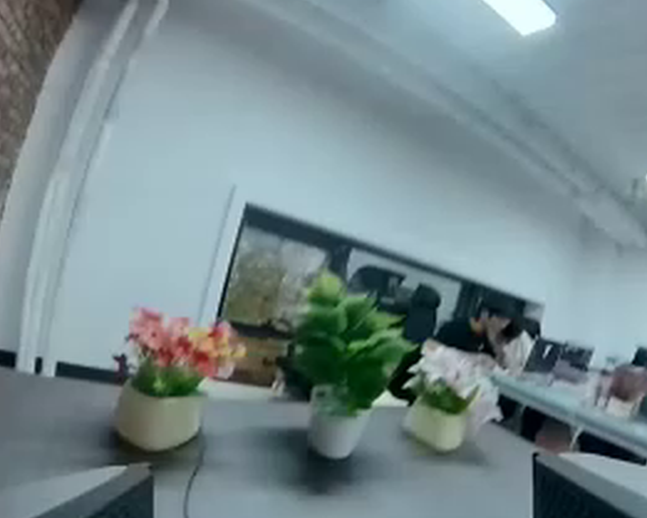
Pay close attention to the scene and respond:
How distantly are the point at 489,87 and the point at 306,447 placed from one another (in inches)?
112.73

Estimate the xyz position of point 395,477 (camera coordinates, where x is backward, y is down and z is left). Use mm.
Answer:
(-571, 374, -120)

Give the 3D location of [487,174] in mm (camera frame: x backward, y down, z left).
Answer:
(-3537, -872, -1633)

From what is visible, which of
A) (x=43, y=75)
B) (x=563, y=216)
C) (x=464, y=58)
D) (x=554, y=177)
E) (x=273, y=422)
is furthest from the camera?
(x=563, y=216)

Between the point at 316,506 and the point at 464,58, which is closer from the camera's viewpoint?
the point at 316,506

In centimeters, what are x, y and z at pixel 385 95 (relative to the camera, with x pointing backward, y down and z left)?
(-290.4, -133.7, -48.7)

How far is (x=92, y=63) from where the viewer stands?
1.950m

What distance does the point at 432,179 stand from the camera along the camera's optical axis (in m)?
3.210

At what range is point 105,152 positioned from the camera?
6.228 feet

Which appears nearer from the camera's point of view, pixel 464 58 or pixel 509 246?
pixel 464 58

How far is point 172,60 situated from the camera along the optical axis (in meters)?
2.151

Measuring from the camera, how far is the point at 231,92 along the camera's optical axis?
2.350 metres

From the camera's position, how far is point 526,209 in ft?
12.840

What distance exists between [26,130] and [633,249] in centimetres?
621.4

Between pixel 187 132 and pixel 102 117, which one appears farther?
pixel 187 132

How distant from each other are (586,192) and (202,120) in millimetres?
3638

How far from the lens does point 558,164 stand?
3.061m

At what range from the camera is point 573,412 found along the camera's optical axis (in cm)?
146.5

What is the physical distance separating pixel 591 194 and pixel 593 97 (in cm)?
134.1

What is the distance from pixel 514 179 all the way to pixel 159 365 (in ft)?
13.577

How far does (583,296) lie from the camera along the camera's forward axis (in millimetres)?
4471

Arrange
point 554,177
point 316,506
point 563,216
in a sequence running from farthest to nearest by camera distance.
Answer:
point 563,216 > point 554,177 > point 316,506

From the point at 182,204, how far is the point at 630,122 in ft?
11.364
